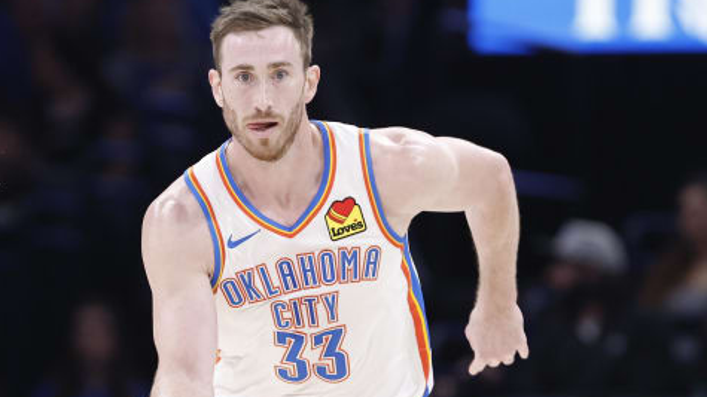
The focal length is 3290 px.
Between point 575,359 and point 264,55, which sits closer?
point 264,55

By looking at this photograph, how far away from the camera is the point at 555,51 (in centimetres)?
2452

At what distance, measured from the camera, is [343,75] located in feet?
71.6

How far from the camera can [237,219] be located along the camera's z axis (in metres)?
10.0

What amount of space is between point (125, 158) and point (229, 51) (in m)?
11.2

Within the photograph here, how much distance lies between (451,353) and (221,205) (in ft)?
37.2

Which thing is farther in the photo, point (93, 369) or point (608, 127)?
point (608, 127)

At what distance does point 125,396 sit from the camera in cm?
1947

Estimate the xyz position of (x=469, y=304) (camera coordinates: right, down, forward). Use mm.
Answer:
(761, 693, 21591)

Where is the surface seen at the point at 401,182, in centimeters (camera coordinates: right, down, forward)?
(15, -5, 1019)

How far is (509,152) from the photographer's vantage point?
23605 mm

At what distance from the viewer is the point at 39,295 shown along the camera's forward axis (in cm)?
2078

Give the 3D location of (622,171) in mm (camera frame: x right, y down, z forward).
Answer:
(2053, -204, 25137)

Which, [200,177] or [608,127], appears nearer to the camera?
[200,177]

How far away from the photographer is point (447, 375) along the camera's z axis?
68.2ft

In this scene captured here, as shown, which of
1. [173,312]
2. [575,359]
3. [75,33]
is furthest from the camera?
[75,33]

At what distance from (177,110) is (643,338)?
13.6 feet

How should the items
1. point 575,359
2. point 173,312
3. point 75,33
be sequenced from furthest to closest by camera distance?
point 75,33, point 575,359, point 173,312

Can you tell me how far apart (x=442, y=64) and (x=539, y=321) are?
11.5ft

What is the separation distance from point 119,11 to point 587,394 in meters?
5.97

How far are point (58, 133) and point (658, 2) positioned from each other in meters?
4.12

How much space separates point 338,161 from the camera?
10283 millimetres

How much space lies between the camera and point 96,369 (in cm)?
1983
